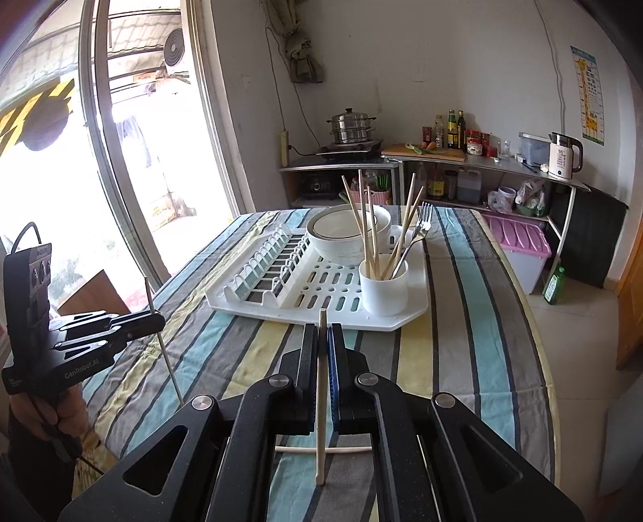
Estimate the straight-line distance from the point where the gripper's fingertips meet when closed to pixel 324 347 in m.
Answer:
0.015

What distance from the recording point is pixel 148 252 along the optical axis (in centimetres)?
93.4

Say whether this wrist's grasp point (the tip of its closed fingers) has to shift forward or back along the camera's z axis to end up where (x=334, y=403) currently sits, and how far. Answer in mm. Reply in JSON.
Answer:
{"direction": "back", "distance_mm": 53}

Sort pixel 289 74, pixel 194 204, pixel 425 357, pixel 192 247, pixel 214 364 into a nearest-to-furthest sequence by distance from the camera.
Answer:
pixel 425 357 < pixel 214 364 < pixel 289 74 < pixel 192 247 < pixel 194 204

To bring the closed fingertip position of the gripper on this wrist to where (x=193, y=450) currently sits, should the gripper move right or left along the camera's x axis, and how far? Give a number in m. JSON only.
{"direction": "left", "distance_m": 0.034}

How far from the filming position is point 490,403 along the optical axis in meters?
0.199

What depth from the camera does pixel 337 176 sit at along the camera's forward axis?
149.8 cm

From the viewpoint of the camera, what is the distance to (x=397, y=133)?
4.658 feet

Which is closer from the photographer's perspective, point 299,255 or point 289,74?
point 299,255

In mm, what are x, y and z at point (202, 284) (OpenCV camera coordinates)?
(-254, 33, 493)

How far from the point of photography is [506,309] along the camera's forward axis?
297 mm

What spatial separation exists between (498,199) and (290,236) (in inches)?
53.51

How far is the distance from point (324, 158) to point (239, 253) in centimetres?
103.7

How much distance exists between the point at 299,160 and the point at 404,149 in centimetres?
69.6

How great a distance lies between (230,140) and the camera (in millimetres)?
1150

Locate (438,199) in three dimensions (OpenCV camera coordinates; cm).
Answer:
(76.5, -45.2, 141.8)

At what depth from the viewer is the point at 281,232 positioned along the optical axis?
1.918ft

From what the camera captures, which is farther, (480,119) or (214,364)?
(480,119)

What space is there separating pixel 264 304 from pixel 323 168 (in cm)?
112.9

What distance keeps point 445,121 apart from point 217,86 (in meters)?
1.356

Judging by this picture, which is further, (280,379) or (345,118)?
(345,118)

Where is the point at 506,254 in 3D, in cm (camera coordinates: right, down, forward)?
(99.9, -8.1, 104.2)

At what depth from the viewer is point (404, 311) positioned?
324mm

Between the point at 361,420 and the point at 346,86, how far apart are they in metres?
1.855

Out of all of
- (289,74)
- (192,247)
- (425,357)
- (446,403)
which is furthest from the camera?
(192,247)

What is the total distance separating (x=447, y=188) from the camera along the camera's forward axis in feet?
4.474

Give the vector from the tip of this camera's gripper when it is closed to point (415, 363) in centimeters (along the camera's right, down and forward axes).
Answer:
(11.5, 7.9, 14.1)
